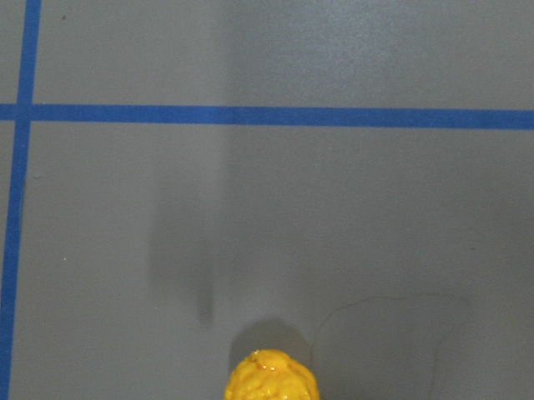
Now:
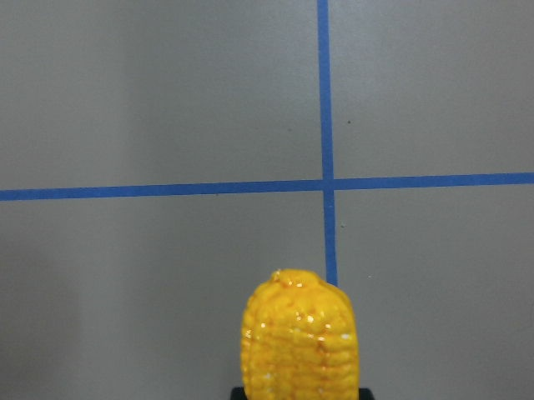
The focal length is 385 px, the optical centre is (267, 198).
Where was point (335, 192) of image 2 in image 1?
[32, 124]
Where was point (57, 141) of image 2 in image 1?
out of view
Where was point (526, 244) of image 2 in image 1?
[315, 231]
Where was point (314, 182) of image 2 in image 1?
[4, 107]
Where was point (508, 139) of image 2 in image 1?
[305, 54]
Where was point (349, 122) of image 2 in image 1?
[64, 17]
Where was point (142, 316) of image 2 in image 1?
out of view
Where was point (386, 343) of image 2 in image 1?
[79, 369]
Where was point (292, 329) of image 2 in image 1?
out of view
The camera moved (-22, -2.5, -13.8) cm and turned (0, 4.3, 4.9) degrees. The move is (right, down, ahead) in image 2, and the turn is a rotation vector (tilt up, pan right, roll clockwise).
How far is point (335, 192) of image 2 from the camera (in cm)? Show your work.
Match in image 1: (32, 124)
Lens distortion: small
Corrected for the turn = (32, 124) rotated by (0, -4.3, -4.9) degrees = (-16, 143)
Parallax in x = -16 - 335 = -351 px
Pixels from centre = -16 - 267 = -283 px
Depth = (focal length · move right - pixels from centre · move ahead) / parallax = (385 · (-22) - (-283) · (-13.8)) / (-351) = (-8470 - 3905.4) / (-351) = -12375.4 / (-351) = 35.3 cm
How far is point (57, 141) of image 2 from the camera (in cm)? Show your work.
Match in image 1: out of view, so can't triangulate
Depth by eye ≈ 36.5 cm
